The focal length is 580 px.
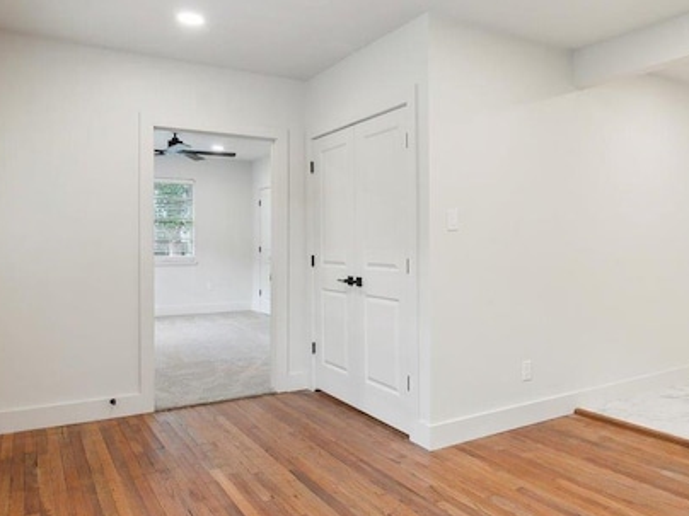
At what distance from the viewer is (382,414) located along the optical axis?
3.90 m

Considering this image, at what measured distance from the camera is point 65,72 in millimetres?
4115

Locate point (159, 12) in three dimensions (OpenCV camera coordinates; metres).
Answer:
(-1.07, -1.44, 3.53)

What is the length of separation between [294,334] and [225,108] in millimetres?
1877

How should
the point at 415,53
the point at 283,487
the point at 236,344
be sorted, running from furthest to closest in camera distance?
the point at 236,344
the point at 415,53
the point at 283,487

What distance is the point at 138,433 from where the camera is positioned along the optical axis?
390 centimetres

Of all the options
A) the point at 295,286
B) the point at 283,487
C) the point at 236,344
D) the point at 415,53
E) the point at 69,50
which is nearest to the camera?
the point at 283,487

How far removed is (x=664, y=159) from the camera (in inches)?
177

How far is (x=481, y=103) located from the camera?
3560 millimetres

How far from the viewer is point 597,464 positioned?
307 centimetres

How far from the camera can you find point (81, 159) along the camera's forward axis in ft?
13.7

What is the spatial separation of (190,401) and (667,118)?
4.44 metres

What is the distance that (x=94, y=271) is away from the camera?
4.21 meters

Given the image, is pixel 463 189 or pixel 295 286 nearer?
pixel 463 189

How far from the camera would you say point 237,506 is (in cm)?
277

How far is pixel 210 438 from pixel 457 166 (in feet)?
7.44

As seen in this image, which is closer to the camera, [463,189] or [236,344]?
[463,189]

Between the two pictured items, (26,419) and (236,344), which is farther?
(236,344)

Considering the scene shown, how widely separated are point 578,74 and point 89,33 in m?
3.28

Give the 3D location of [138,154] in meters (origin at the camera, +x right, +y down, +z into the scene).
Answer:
(-1.44, -0.74, 4.31)

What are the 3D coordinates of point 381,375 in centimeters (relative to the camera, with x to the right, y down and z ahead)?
(26, 79, 394)

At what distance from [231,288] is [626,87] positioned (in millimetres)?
7425

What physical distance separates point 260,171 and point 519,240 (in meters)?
6.85
